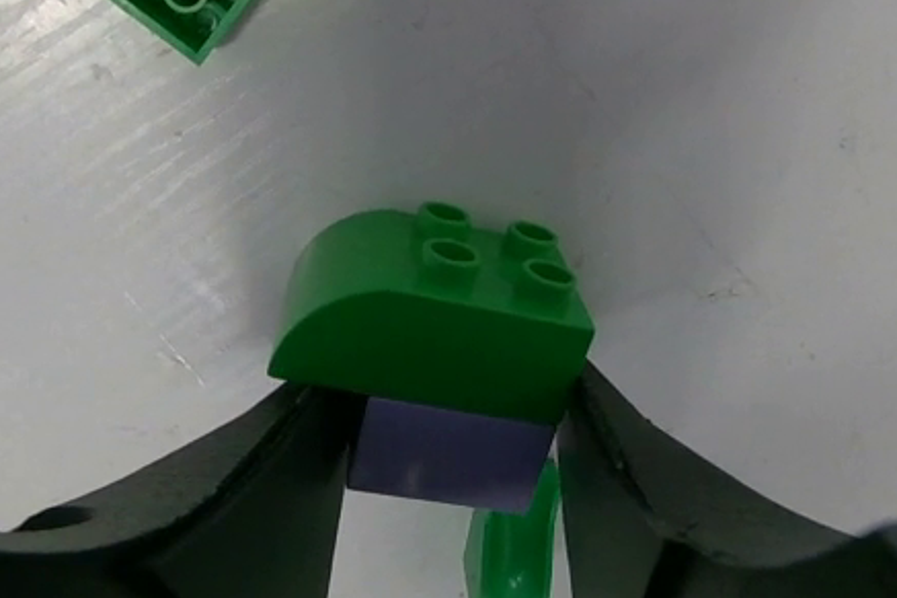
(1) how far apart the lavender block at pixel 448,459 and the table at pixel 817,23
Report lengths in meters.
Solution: approximately 0.098 meters
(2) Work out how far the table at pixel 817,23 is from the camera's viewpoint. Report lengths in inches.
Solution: approximately 5.4 inches
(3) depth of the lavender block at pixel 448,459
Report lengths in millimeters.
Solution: approximately 133 millimeters
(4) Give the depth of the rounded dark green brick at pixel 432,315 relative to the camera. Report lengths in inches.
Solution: approximately 4.7 inches
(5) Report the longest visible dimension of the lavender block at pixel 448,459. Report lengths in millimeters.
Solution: approximately 31 millimeters
